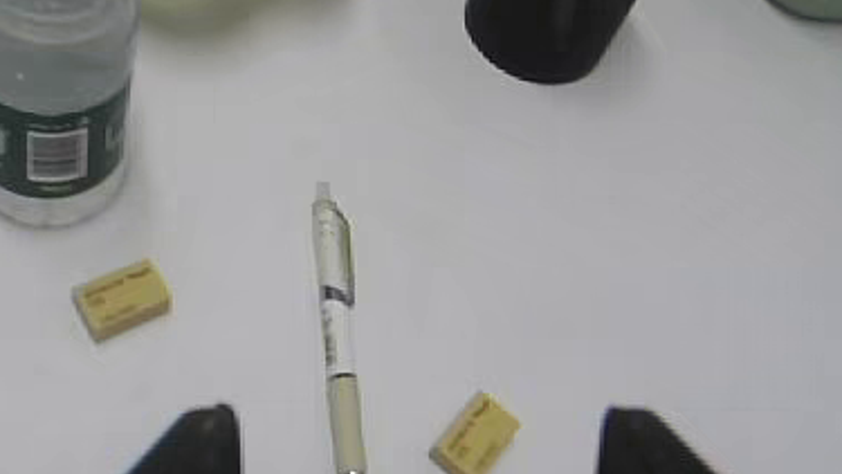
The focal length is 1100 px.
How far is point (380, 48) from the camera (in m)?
0.55
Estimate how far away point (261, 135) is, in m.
0.50
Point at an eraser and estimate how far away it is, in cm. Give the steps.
Location: (131, 297)
Endpoints: (83, 317), (163, 281)
Apparent size = √((163 − 83)² + (317 − 281)²) = 88 px
Physical size ≈ 3.3 cm
Depth = focal length × physical size ÷ apparent size = 1100 × 3.3 ÷ 88 = 41.2 cm
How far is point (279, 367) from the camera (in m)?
0.44
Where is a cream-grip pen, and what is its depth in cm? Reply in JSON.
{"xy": [331, 225], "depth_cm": 47.0}
